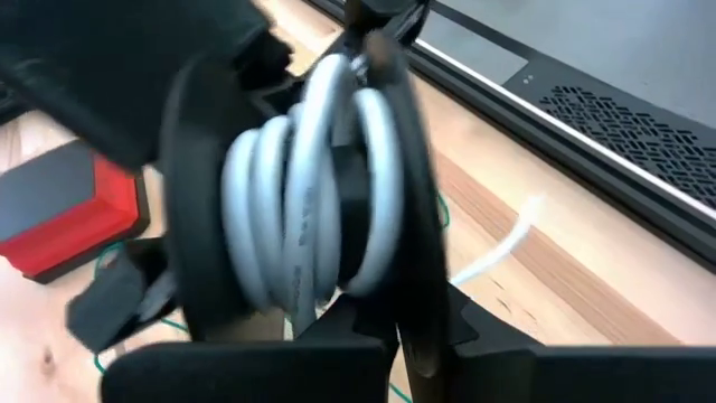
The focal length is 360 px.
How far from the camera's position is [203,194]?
6.9cm

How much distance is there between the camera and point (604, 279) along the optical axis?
0.772ft

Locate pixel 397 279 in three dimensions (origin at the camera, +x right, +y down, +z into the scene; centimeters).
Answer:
(0.8, 1.6, 7.6)

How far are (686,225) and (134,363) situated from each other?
0.976ft

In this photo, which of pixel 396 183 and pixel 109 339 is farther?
pixel 109 339

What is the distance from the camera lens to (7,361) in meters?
0.292

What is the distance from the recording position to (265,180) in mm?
74

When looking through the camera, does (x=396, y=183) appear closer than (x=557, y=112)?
Yes

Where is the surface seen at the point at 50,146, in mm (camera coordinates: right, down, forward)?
(-379, -70, 440)

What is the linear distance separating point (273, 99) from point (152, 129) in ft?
0.194

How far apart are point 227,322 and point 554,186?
0.893 ft

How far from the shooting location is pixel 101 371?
0.272 meters

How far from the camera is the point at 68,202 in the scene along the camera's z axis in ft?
0.981

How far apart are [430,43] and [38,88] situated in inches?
67.10

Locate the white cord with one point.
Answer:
(496, 255)

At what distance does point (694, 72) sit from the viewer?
1230 millimetres

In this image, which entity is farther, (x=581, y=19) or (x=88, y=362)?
(x=581, y=19)

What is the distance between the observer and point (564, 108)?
540 millimetres
